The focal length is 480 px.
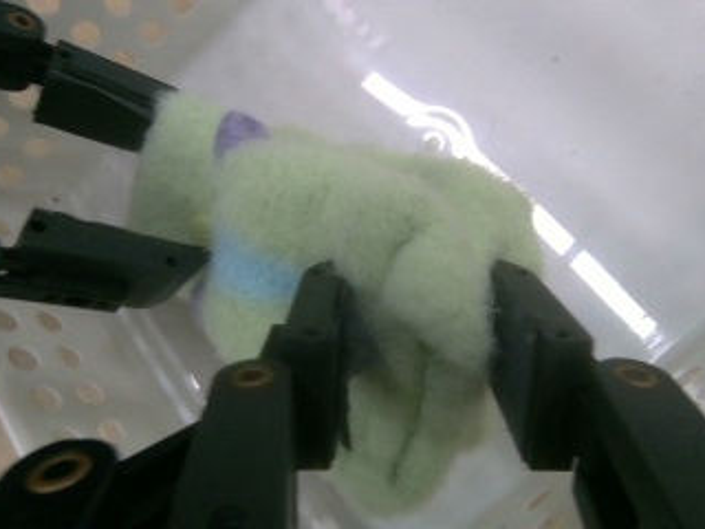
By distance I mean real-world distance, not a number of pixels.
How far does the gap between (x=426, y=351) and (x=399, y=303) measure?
1.1 centimetres

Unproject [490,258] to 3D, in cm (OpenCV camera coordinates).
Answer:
(2.6, -0.1, 9.1)

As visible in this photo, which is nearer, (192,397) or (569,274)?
(569,274)

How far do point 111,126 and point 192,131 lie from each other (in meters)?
0.036

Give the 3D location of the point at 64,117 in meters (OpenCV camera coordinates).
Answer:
(-0.078, -0.040, 0.132)

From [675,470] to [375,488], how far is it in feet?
0.179

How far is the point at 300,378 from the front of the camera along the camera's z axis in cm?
7.0

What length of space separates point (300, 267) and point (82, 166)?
0.480ft

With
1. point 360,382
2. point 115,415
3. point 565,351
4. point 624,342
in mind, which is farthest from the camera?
point 115,415

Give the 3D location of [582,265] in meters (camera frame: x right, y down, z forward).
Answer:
(0.070, 0.000, 0.143)

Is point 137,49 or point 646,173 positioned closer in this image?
point 646,173

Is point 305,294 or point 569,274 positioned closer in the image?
point 305,294

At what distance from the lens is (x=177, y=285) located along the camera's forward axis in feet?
0.344

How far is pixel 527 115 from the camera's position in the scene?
0.154 metres

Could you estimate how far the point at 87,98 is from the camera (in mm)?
127

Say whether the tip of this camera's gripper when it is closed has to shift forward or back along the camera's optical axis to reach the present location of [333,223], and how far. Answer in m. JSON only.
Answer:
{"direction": "back", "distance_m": 0.021}

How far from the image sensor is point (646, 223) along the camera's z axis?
0.140 m

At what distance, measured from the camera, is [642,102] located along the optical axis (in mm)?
145

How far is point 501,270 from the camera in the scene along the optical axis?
88mm

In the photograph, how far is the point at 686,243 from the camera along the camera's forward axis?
5.35 inches

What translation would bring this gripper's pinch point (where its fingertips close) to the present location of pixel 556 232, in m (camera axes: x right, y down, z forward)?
(0.051, -0.016, 0.035)

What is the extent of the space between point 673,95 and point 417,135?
79 millimetres

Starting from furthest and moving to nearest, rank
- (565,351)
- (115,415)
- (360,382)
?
(115,415), (360,382), (565,351)

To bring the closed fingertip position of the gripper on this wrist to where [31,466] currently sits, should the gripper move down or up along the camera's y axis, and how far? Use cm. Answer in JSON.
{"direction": "down", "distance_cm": 1.7}

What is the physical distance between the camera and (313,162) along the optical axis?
0.095m

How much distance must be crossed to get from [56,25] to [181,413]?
0.135m

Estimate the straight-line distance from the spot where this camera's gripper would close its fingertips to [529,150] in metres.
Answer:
0.074
